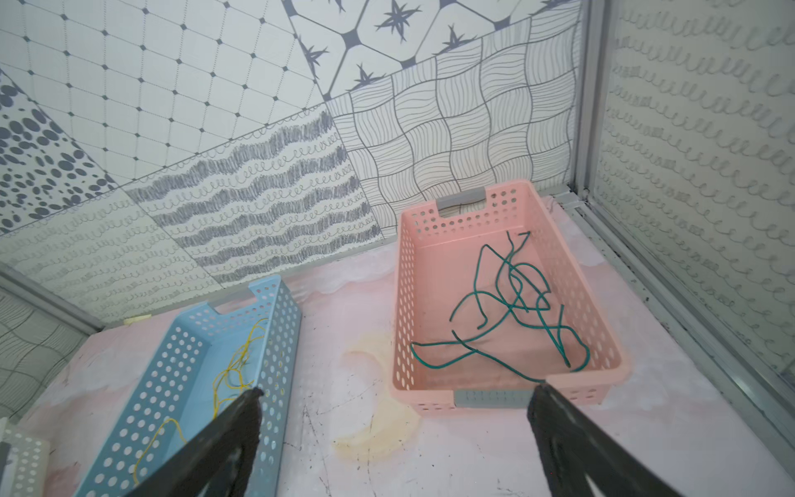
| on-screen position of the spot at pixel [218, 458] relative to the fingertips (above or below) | below |
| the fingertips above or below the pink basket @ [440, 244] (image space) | below |
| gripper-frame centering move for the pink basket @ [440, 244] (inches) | 3.2 to the right, then 5.4 down |
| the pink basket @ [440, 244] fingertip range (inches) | 16.5 |
